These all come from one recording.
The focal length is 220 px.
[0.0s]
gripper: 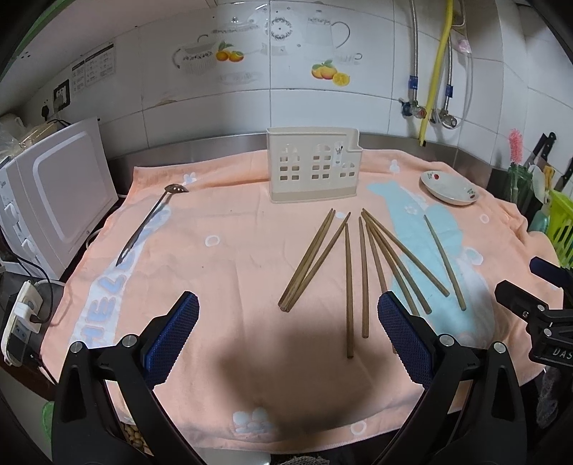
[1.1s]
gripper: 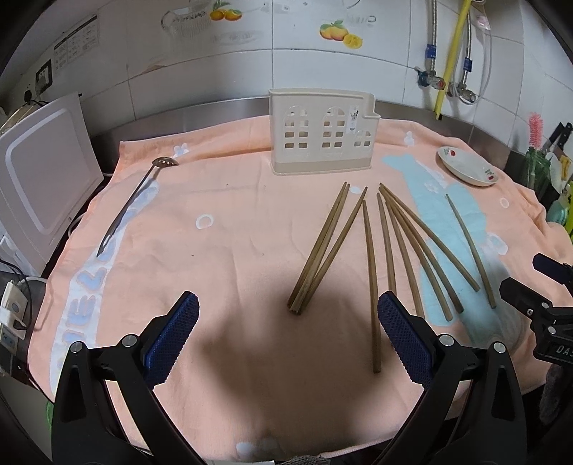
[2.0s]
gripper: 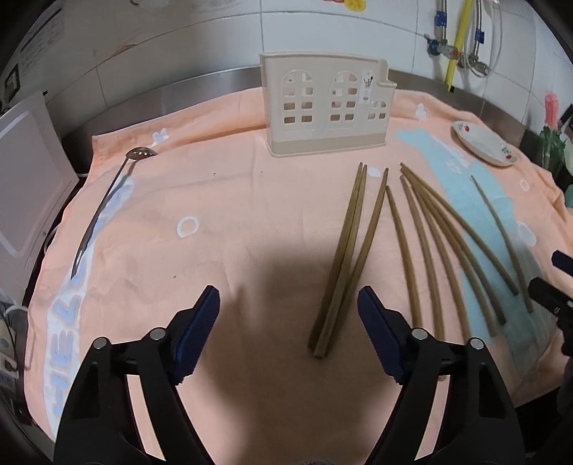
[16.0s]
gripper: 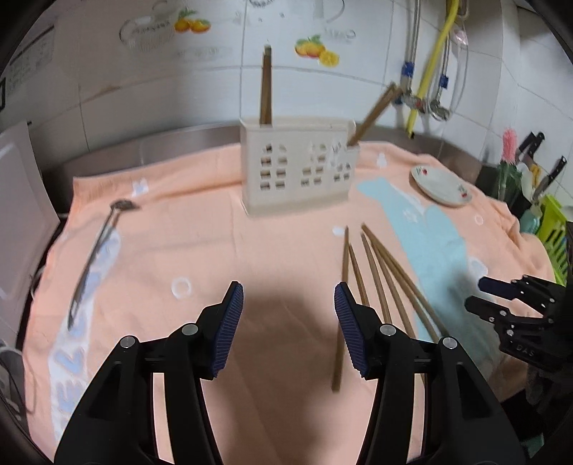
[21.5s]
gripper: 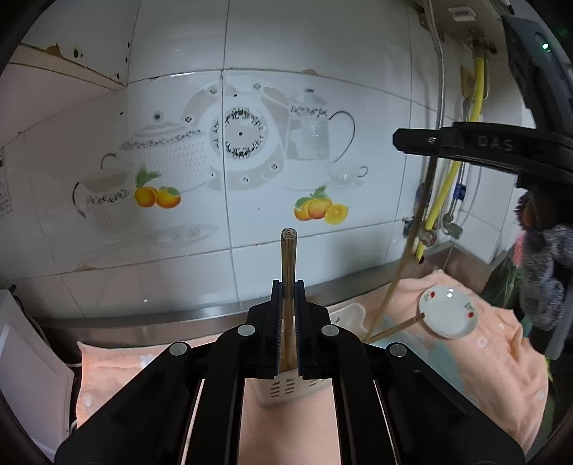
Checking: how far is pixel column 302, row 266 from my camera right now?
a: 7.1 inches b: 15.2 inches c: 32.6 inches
b
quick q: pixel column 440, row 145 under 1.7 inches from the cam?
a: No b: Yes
a
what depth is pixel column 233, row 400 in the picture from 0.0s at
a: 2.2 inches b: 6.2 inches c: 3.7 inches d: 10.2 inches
b
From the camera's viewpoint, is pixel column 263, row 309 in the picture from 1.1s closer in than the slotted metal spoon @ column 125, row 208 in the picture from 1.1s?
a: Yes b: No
a
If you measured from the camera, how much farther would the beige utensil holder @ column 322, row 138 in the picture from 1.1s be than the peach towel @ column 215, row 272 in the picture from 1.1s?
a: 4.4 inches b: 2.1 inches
a
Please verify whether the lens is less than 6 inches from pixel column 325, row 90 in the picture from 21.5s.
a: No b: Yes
a
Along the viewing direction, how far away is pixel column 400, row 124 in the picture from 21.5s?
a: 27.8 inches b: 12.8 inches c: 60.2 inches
b
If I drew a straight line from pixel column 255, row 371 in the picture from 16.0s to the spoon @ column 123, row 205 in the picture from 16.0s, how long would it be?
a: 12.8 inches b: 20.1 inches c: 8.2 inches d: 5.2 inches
a
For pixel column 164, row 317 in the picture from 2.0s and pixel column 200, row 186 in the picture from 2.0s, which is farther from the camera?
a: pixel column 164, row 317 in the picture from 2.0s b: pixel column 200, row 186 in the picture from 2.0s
b
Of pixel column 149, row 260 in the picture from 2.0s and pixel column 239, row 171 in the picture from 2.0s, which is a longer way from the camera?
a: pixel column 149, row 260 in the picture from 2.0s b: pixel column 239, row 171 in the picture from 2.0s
b
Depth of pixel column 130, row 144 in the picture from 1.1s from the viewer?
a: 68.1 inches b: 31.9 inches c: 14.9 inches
c
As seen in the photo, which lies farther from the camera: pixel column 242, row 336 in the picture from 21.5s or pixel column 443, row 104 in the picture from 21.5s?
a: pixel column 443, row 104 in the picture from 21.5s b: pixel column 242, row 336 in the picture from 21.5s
a
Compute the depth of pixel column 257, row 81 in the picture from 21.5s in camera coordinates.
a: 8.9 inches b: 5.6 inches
a
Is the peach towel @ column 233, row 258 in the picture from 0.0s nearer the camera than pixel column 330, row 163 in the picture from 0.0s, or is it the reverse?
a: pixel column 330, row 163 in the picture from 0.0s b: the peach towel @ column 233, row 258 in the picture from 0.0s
b
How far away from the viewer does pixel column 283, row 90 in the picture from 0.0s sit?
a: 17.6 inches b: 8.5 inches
a
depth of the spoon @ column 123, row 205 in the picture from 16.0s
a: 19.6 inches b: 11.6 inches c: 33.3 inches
b
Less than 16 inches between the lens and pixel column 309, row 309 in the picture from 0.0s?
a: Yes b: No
a
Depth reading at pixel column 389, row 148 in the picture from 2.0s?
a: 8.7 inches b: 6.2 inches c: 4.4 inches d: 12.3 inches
d
